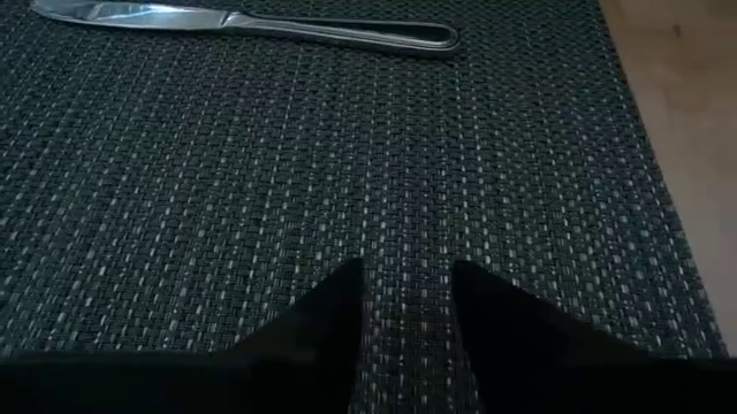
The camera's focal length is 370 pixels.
to point at the silver knife how must the gripper move in left right and up down
I need it in millimetres. Answer: right: 16 mm, up: 72 mm
Operator question: is the grey placemat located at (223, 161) on the right of the gripper? Write 1 for yes and 0 for no. Answer: 0
In the direction the gripper is pointing, how far off is the silver knife (millimetres)? Answer: 99 mm
In the wrist-mounted camera's frame, is an up or a down shift needed to point at the grey placemat? Answer: up
